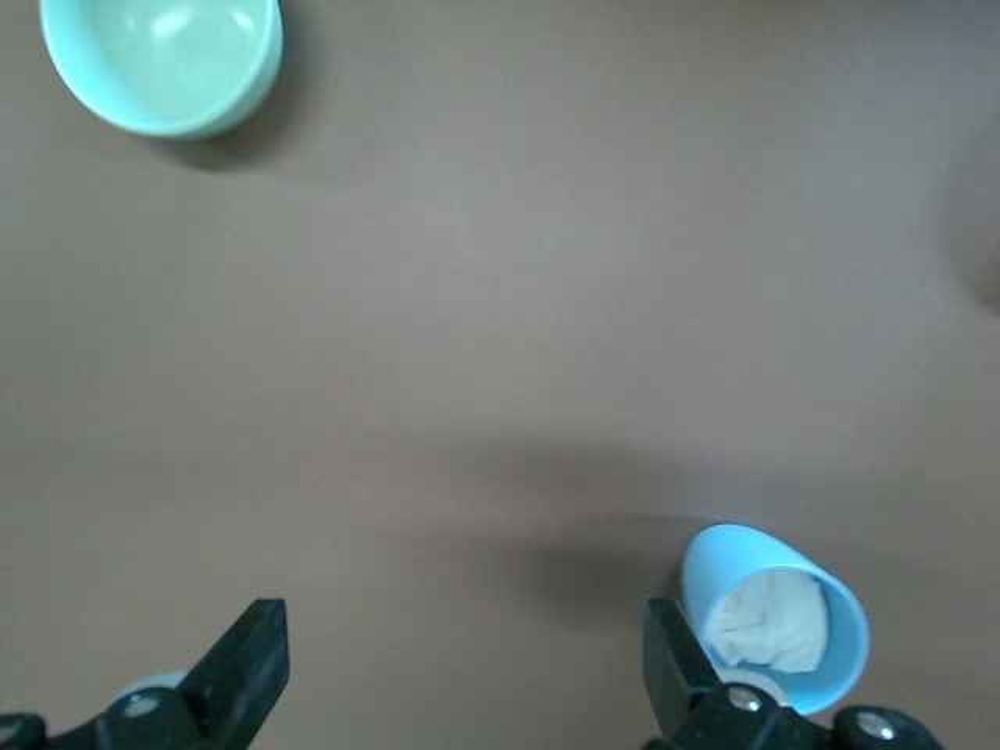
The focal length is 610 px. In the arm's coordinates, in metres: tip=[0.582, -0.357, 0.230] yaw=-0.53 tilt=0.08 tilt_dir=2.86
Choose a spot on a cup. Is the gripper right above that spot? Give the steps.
Cup: pixel (732, 566)
Where the gripper would land: (519, 437)
Error right in the image ≈ 0.120 m
Error up in the image ≈ -0.060 m
Image right, in the arm's axes = (cos(yaw), sin(yaw)) = (cos(-0.53), sin(-0.53)) = (0.863, -0.506)
Image up, in the arm's axes = (-sin(yaw), cos(yaw)) = (0.506, 0.863)
Move = error right * image right + error up * image up = 0.120 * (0.863, -0.506) + (-0.060) * (0.506, 0.863) = (0.073, -0.112) m
Goal = tip + move = (0.582, -0.357) + (0.073, -0.112) = (0.655, -0.469) m
Length of the move = sqrt(0.073^2 + (-0.112)^2) = 0.134 m
Lined up (within 0.02 m)? 0.134 >= 0.02, so no
